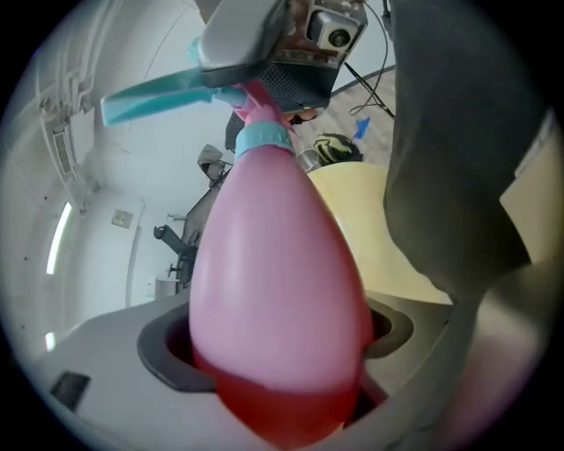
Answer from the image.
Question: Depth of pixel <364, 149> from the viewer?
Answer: About 4.2 ft from the camera.

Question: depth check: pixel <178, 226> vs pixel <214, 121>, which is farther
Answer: Pixel <178, 226>, it's more distant.

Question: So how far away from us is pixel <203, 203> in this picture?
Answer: It's roughly 12.4 ft from the lens.

